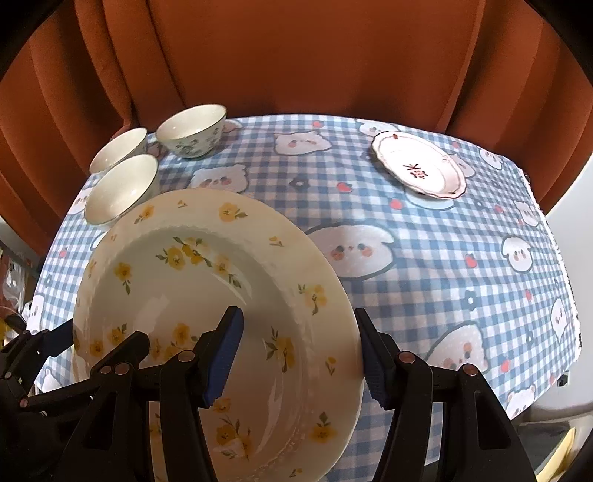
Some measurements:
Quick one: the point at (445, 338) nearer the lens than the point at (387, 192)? Yes
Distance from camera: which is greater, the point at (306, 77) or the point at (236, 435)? The point at (306, 77)
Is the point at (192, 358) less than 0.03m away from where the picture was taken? No
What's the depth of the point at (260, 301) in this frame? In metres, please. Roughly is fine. 0.12m
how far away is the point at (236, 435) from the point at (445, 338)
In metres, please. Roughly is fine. 0.23m
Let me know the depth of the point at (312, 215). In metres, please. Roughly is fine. 0.29m
